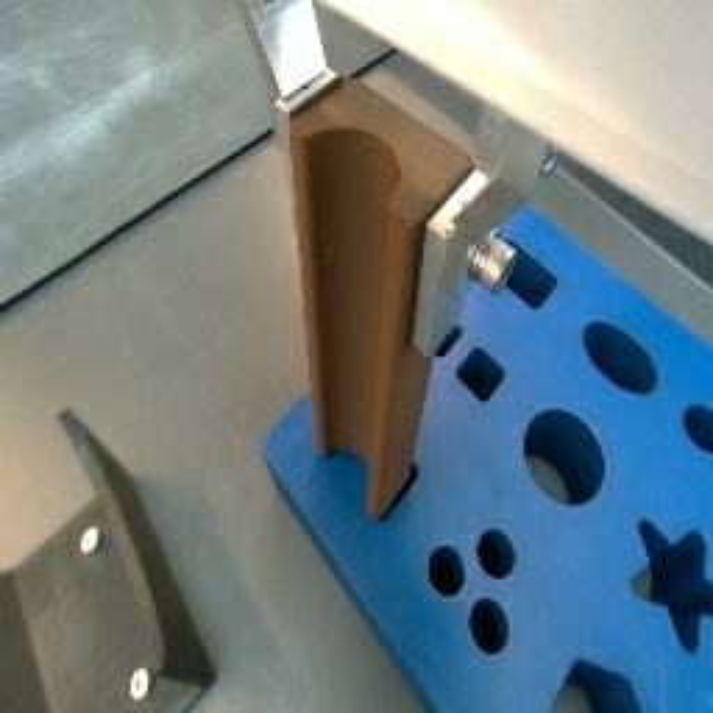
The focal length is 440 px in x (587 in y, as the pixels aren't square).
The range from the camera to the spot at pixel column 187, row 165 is 41.0 centimeters.
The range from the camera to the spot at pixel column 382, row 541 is 22.8 centimeters.
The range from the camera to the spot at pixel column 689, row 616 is 22.2 centimeters.
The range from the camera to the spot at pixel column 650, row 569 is 26.2 centimeters.
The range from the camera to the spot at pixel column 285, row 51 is 12.3 centimeters.
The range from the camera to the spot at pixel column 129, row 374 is 33.4 centimeters.
